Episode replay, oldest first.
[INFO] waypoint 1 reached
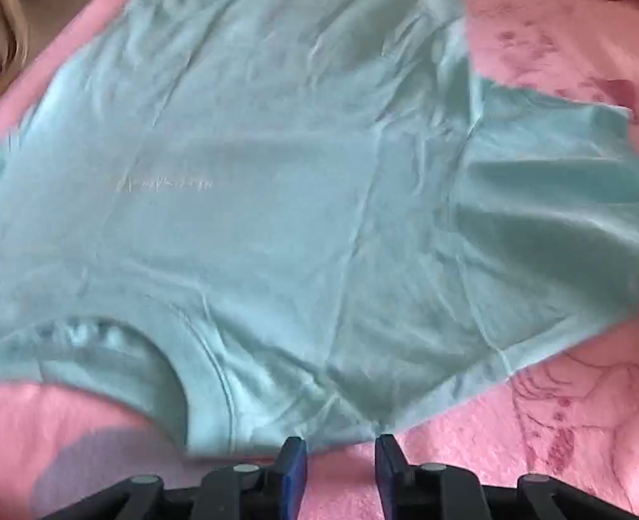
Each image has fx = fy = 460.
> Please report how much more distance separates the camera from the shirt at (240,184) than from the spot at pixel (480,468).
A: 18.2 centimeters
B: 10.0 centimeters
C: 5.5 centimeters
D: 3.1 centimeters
B
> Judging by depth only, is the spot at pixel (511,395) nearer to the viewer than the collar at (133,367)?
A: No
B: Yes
B
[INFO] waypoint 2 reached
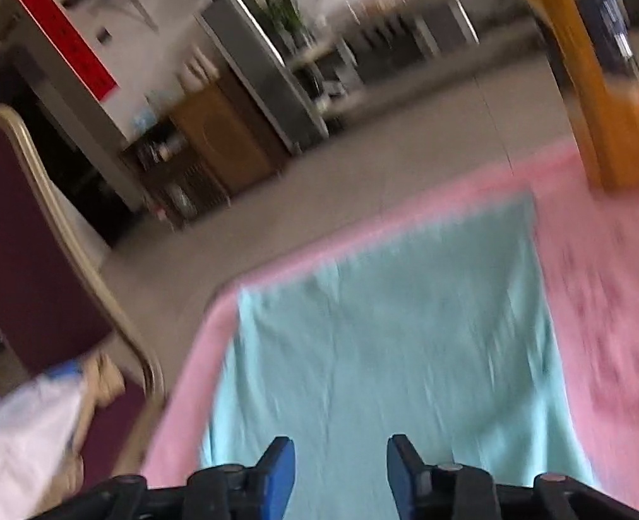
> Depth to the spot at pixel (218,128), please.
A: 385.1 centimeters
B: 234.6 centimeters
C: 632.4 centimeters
B
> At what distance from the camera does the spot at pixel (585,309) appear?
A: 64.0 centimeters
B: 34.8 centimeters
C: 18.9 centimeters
B
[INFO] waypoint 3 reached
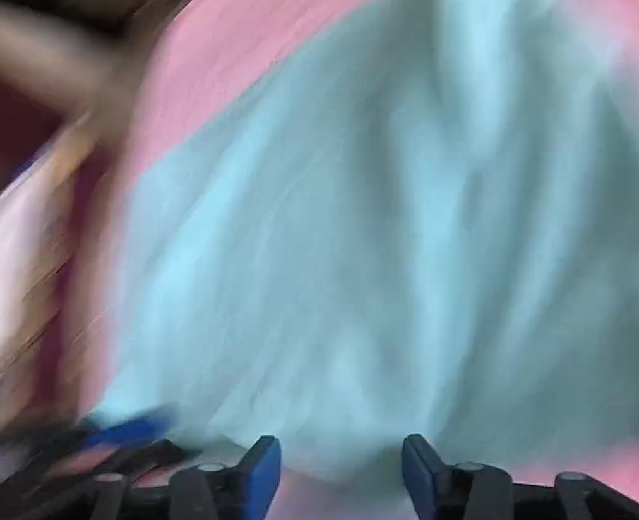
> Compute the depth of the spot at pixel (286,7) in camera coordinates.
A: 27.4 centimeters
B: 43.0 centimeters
B
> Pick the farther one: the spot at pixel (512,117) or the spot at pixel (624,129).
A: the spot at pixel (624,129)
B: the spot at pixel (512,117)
B
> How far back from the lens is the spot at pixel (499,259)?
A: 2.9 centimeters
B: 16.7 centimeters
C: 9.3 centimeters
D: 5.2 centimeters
B
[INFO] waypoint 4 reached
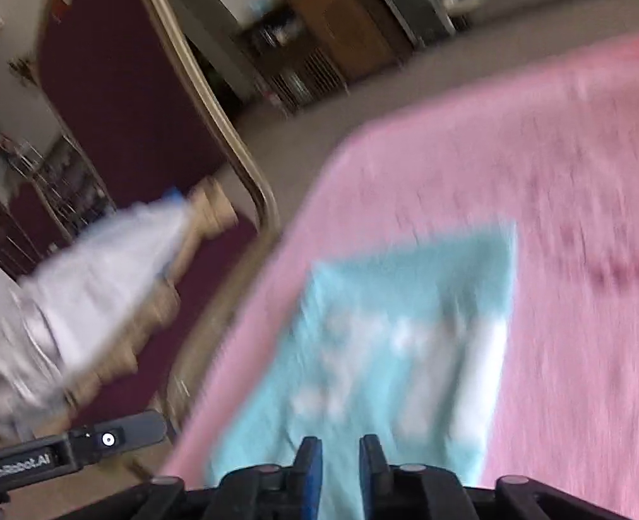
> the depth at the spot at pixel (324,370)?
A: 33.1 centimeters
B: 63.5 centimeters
A
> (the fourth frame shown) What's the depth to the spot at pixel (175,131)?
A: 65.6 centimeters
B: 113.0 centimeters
A
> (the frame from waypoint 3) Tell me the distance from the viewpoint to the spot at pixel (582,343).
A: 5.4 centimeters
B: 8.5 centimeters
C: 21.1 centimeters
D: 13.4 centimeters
D
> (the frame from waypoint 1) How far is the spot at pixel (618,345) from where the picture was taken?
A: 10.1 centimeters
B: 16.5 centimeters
B
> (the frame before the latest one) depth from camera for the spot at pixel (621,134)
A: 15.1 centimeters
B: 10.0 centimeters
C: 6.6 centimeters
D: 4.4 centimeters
A
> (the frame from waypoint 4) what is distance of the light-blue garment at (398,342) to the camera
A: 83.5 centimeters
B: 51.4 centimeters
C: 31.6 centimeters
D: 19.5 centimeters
C
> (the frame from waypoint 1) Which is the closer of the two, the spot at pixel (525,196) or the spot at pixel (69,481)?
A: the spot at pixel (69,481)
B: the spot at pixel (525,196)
A
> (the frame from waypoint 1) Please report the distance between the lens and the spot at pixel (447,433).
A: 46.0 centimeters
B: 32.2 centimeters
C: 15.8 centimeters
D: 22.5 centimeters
C
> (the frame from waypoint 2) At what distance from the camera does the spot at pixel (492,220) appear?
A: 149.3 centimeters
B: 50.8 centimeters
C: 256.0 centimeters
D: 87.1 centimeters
B
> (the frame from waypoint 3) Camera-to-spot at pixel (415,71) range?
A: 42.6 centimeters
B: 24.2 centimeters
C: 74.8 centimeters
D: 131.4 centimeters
B
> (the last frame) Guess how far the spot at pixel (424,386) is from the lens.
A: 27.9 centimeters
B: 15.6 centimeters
A
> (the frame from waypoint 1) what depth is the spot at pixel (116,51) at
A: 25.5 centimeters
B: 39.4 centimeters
B
